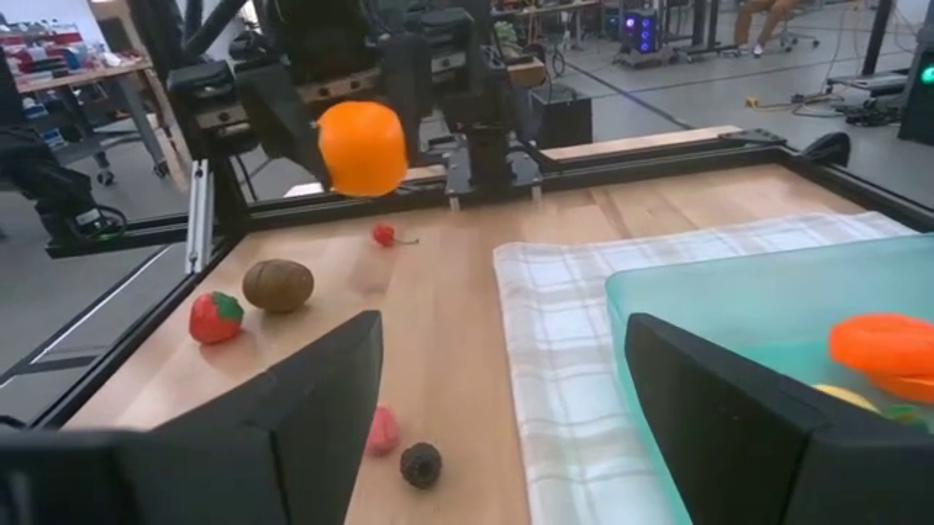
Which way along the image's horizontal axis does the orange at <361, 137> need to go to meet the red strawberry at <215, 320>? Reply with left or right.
left
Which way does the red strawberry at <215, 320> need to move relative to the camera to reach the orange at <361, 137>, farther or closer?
closer
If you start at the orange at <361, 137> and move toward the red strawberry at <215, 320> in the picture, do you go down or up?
down
